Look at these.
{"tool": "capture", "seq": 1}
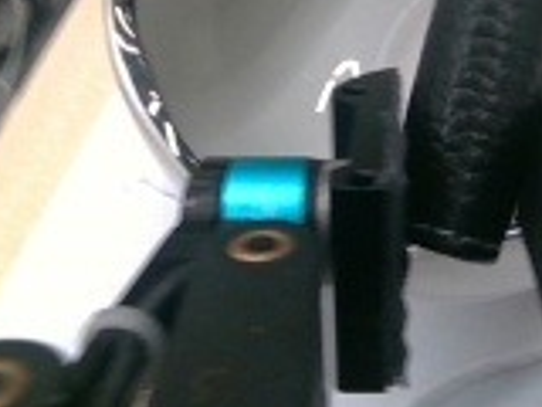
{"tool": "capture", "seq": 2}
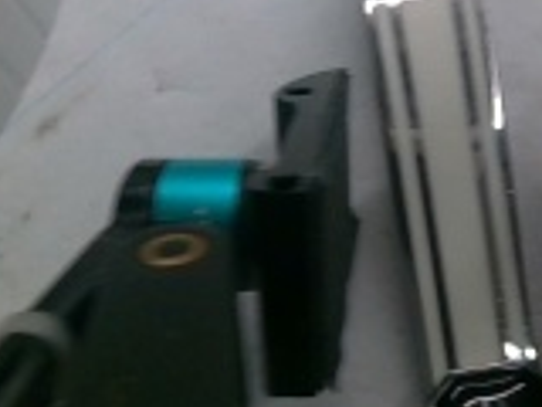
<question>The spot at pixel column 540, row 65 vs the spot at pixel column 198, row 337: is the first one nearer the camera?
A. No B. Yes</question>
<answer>A.</answer>
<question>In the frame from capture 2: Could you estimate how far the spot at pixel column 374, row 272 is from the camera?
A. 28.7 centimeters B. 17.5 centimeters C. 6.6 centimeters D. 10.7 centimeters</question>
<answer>D.</answer>
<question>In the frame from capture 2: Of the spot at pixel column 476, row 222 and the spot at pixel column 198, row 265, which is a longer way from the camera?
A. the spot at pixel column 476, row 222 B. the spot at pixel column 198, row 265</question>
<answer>A.</answer>
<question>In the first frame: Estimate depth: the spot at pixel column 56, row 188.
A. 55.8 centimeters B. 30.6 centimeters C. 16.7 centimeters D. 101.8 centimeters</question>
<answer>B.</answer>
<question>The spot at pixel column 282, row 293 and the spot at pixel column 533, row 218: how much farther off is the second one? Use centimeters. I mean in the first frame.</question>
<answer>3.0 centimeters</answer>
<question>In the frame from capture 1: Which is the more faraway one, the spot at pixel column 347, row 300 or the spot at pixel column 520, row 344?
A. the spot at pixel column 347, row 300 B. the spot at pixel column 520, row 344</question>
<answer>B.</answer>
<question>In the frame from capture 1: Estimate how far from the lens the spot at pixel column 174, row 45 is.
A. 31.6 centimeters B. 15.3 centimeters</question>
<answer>B.</answer>
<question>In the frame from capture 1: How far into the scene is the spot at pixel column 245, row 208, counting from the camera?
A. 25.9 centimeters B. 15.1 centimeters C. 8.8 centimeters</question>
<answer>C.</answer>
